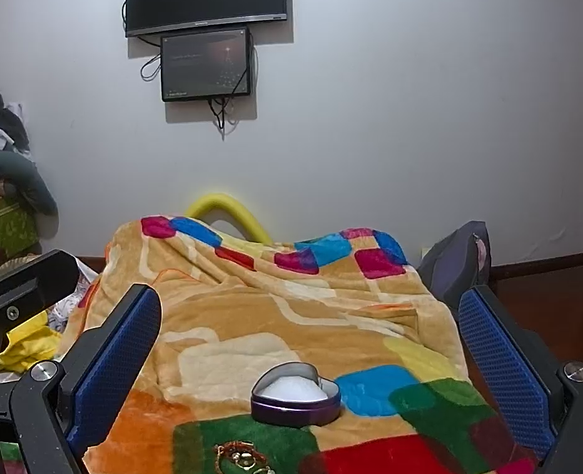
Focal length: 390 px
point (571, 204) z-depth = 170.2 cm
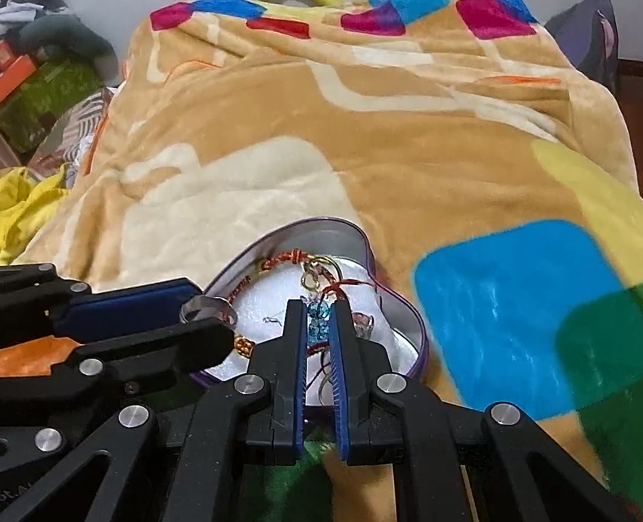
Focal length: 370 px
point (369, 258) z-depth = 15.7 cm
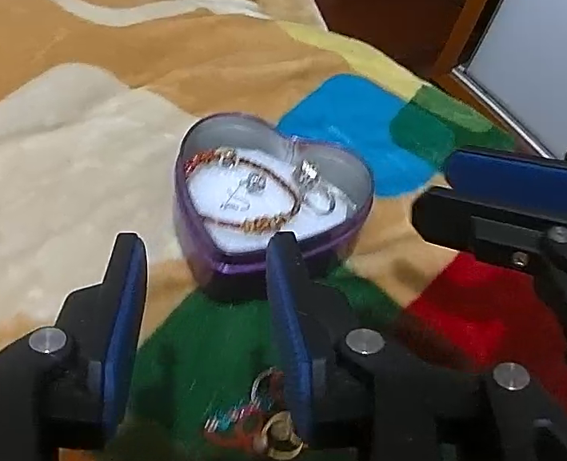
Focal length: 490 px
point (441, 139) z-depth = 32.8 cm
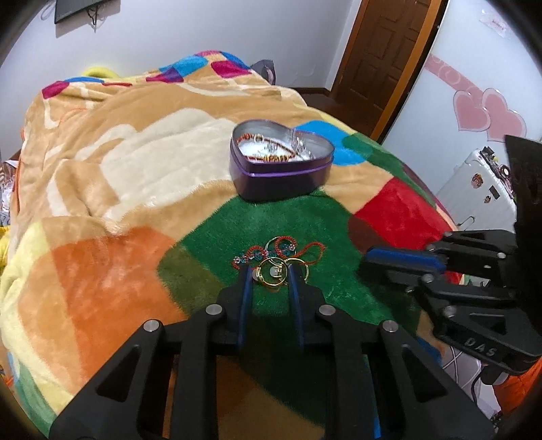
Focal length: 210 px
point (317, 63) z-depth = 155.5 cm
